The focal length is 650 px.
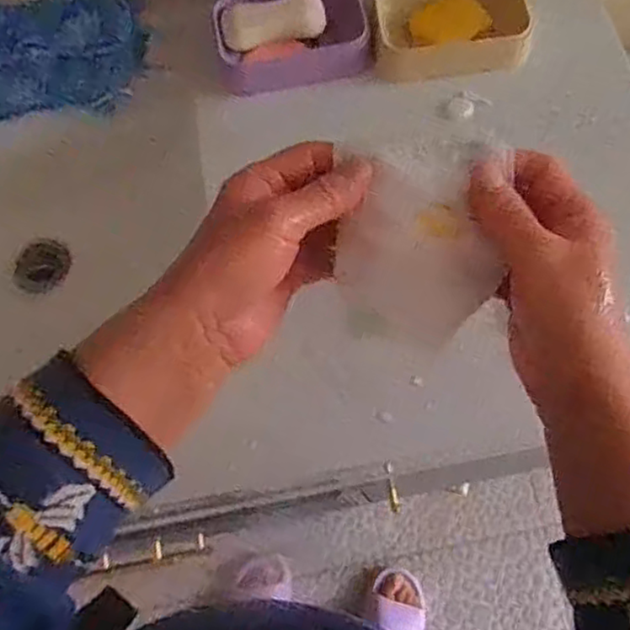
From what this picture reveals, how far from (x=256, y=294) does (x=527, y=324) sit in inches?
5.18

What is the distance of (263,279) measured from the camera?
314 millimetres

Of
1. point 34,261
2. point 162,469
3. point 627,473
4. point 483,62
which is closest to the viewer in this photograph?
point 627,473

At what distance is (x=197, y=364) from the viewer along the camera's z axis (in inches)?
12.26

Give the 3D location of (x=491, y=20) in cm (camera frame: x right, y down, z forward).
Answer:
(15.2, -25.4, 53.2)

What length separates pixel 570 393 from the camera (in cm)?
29.8

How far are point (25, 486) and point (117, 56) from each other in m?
0.448

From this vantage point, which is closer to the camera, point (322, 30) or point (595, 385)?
point (595, 385)

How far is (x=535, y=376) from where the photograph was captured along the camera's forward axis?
1.019 feet

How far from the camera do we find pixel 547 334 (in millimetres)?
299

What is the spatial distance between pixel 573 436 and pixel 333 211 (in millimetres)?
157

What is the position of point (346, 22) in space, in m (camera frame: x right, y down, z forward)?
(0.028, -0.263, 0.563)

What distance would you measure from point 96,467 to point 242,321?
89 millimetres

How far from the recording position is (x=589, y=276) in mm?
287

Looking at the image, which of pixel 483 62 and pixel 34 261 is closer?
pixel 483 62

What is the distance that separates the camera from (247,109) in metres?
0.558

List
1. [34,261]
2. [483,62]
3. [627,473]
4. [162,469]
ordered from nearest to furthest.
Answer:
[627,473] < [162,469] < [483,62] < [34,261]

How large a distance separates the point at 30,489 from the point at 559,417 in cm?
23.6

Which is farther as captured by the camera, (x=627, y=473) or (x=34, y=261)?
(x=34, y=261)

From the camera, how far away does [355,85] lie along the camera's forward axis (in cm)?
55.7

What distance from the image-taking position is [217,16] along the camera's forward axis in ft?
1.846

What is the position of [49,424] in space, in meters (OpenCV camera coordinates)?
(-0.112, 0.046, 0.287)

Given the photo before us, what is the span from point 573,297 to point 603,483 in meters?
0.086
